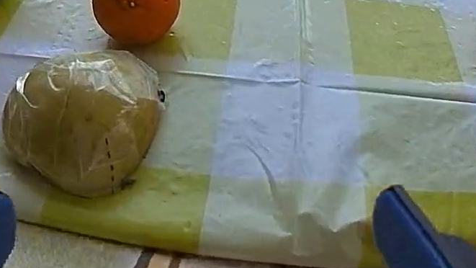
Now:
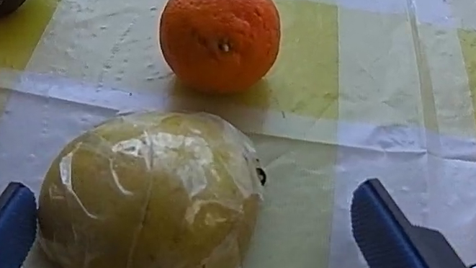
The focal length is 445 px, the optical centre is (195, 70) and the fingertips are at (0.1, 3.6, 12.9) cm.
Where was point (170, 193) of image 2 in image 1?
[84, 88]
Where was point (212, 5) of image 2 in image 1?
out of view
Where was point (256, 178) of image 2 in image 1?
[154, 93]
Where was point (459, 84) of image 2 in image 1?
[339, 35]
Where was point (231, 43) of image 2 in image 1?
[136, 1]
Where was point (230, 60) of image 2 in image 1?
[136, 12]
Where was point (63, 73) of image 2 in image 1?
[28, 39]
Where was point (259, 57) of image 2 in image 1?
[159, 12]
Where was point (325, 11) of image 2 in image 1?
out of view
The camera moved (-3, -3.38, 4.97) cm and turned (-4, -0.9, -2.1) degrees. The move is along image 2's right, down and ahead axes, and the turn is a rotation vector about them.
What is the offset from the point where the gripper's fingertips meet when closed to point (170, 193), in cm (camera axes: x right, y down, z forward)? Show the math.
Same point in image 1: (84, 88)
Lens distortion: small
Corrected for the turn = (84, 88) rotated by (4, 0.9, 2.1) degrees = (91, 53)
Shift in y = 53 - 193 = -140 px
Pixels from centre = 53 - 70 = -17 px
Depth = (focal length · move down - pixels from centre · move ahead) / shift = (445 · (-3.38) - (-17) · 4.97) / (-140) = (-1504.1 - (-84.49)) / (-140) = -1419.61 / (-140) = 10.1 cm
Right of the camera = (x - centre x) · depth / focal length = (170 - 195) · 10.1 / 445 = -0.6 cm
Down from the camera = (y - centre y) · depth / focal length = (193 - 70) · 10.1 / 445 = 2.8 cm
Offset = (right, down, depth) - fingertips = (-0.6, 2.8, 10.1) - (0.1, 3.6, 12.9) = (-0.7, -0.8, -2.8) cm
Would closing now pinch that exact spot? maybe
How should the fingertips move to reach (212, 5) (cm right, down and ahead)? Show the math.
Same point in image 1: out of view, so can't triangulate
Estimated depth ≈ 12.8 cm
Right of the camera = (x - centre x) · depth / focal length = (212 - 195) · 12.8 / 445 = 0.5 cm
Down from the camera = (y - centre y) · depth / focal length = (5 - 70) · 12.8 / 445 = -1.9 cm
Offset = (right, down, depth) - fingertips = (0.5, -1.9, 12.8) - (0.1, 3.6, 12.9) = (0.4, -5.5, -0.1) cm
Would closing now pinch that exact spot? no
